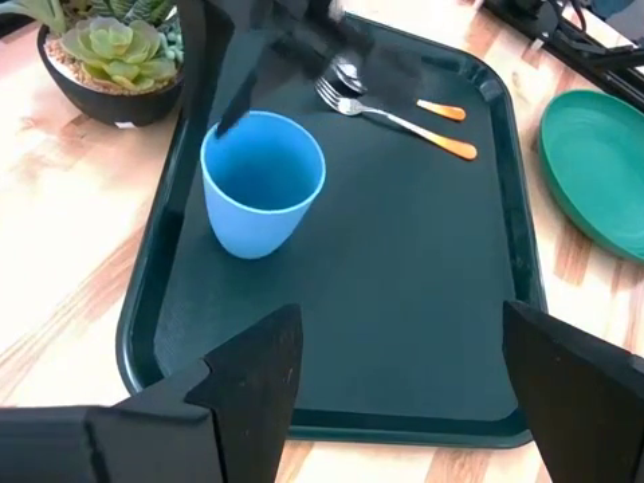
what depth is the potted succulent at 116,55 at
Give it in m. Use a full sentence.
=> The range from the camera to the potted succulent at 116,55 is 0.329 meters.
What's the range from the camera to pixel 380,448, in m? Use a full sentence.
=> Measured from the camera, pixel 380,448 is 0.325 meters away.
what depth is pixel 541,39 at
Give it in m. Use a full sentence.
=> The photo places pixel 541,39 at a depth of 0.624 meters.
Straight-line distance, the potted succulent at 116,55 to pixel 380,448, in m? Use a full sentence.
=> The direct distance between the potted succulent at 116,55 and pixel 380,448 works out to 0.351 meters.
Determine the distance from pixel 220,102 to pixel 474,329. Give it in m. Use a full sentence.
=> The distance from pixel 220,102 to pixel 474,329 is 0.290 meters.
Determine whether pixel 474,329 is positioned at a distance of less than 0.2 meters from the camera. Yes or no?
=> no
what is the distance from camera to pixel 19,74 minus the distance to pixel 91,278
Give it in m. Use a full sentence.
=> Depth-wise, pixel 19,74 exceeds pixel 91,278 by 0.059 meters.
